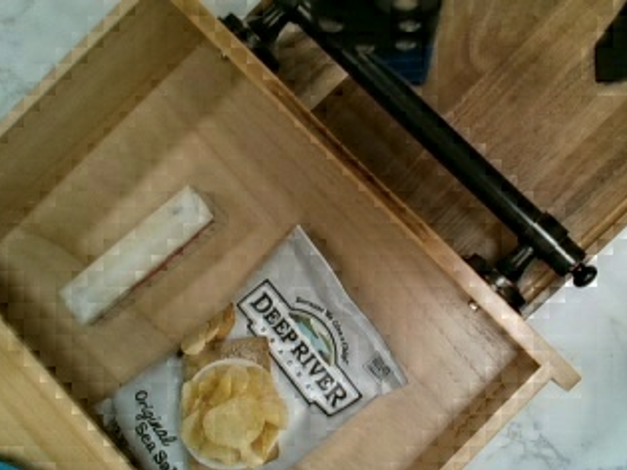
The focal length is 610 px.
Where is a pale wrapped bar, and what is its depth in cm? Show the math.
Position in the image: (140, 255)
Edge pixels: (71, 309), (204, 199)
Span in pixels = √((204 - 71)² + (309 - 199)²) = 173 px
Physical span ≈ 11.6 cm
Distance = focal length · physical span / span in pixels = 610 · 11.6 / 173 = 40.9 cm
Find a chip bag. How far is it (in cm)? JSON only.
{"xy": [277, 379], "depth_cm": 39.7}
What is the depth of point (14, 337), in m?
0.340
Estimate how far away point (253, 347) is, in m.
0.403
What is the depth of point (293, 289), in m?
0.415
